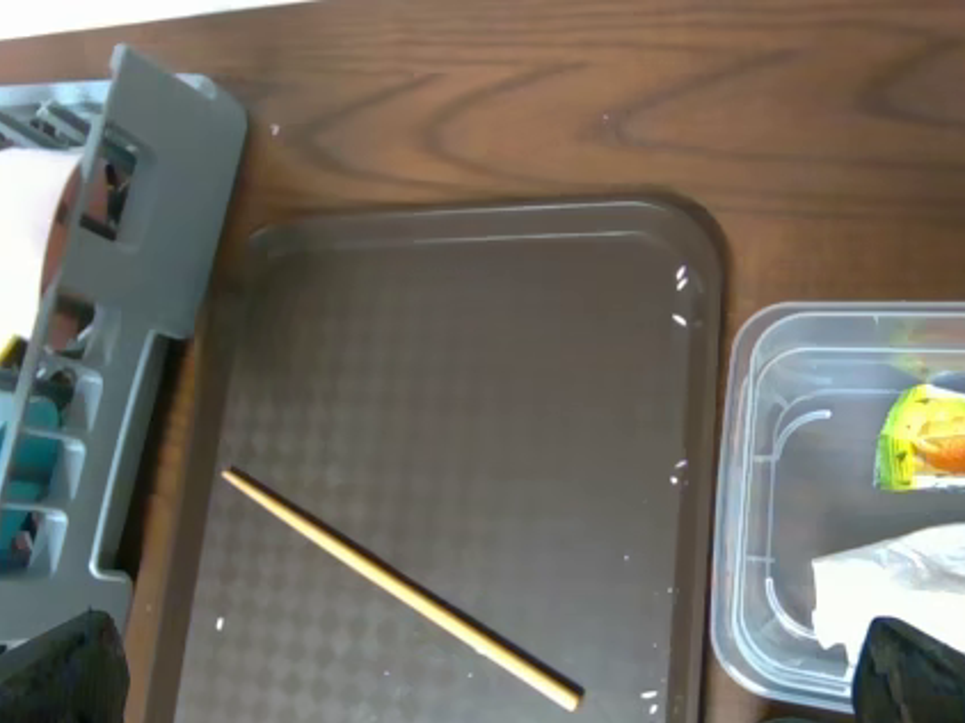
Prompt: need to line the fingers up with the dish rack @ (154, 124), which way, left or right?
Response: Easy: left.

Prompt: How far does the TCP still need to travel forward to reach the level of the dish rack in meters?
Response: 0.379m along the approach axis.

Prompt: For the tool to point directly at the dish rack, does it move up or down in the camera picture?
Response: Move up in the image.

